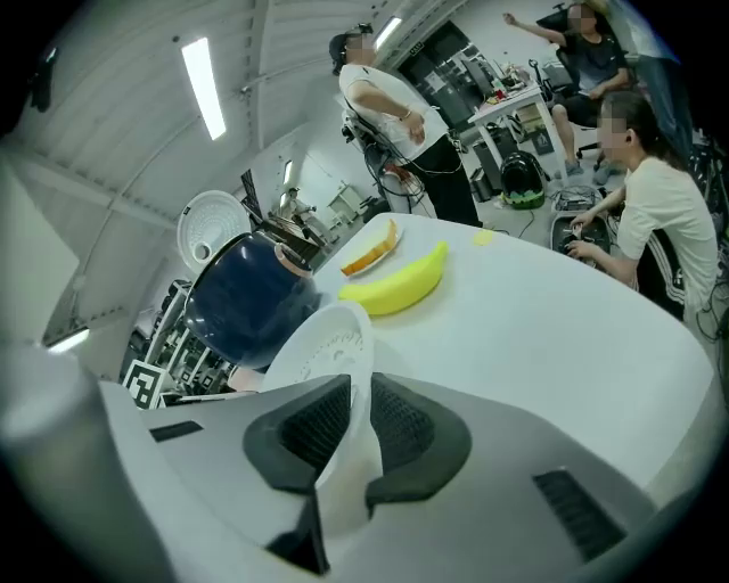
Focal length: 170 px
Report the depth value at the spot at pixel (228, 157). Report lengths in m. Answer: It's roughly 2.060m from the lens.
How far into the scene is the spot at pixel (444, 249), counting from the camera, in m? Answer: That's 0.174m.
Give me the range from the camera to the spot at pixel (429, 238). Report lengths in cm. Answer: Close to 23.2cm.
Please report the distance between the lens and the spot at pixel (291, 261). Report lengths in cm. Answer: Approximately 32.7cm.
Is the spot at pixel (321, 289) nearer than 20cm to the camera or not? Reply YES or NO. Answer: NO.
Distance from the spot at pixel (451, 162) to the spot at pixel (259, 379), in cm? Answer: Best guess: 112.6cm.
